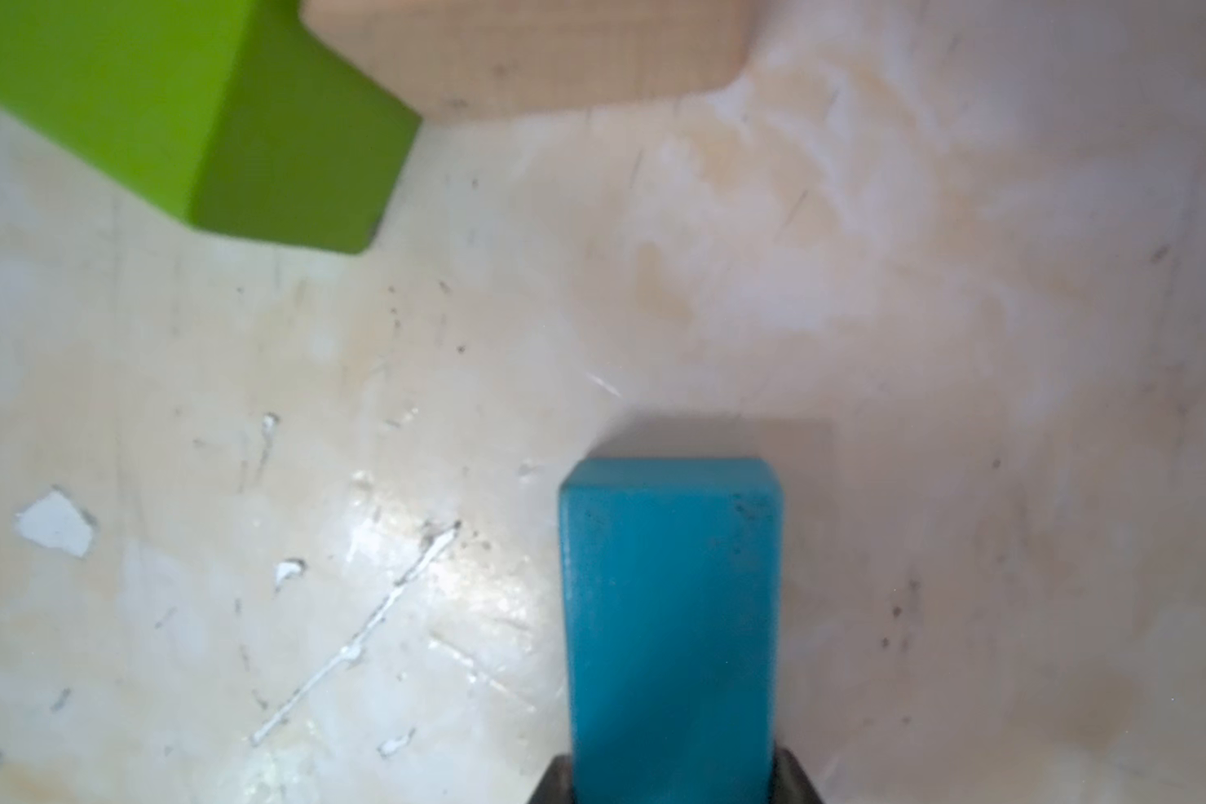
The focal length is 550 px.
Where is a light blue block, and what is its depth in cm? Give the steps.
Pixel: (669, 527)
Edge pixels: (572, 718), (772, 718)
Size in the image = 772 - 572 = 200 px
Physical size ≈ 2.8 cm
Depth = focal length · physical size / size in the image = 550 · 2.8 / 200 = 7.7 cm
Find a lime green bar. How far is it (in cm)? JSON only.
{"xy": [196, 96], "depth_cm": 5.0}
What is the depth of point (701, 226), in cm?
7.9
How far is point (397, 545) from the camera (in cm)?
9.2
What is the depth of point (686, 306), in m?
0.081
